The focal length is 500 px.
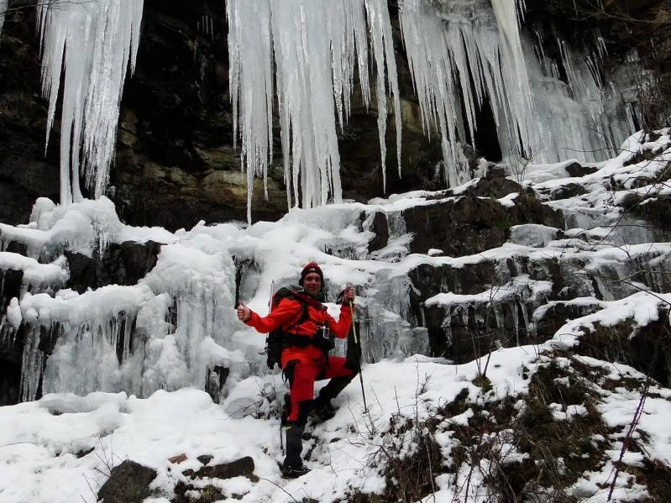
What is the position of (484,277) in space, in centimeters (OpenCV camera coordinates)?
(177, 31, 597)

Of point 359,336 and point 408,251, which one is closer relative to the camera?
point 359,336

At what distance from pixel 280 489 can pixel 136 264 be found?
13.3ft

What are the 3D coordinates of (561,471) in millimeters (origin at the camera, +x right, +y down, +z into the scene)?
(1058, 1030, 2363)

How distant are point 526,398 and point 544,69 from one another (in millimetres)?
10967

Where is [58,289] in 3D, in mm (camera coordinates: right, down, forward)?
(-3142, 428, 5723)

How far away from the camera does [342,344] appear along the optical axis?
515 cm

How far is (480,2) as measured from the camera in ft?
33.0

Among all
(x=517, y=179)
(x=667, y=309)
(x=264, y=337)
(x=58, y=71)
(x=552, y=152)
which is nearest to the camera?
(x=667, y=309)

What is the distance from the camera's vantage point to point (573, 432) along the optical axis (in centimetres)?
260

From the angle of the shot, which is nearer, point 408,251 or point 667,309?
point 667,309

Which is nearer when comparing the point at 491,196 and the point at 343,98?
the point at 491,196

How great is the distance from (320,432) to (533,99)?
32.6 ft

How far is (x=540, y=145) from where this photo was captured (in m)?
10.7

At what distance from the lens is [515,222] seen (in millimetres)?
6984

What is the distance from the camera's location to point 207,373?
4.79 m

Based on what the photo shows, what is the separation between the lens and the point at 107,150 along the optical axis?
777cm

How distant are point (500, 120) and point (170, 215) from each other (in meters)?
7.49

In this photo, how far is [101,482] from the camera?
3.13 m

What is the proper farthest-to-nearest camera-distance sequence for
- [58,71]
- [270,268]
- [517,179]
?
[517,179]
[58,71]
[270,268]

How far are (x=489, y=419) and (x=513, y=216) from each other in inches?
185

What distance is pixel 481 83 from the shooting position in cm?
1048

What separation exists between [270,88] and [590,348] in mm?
5614
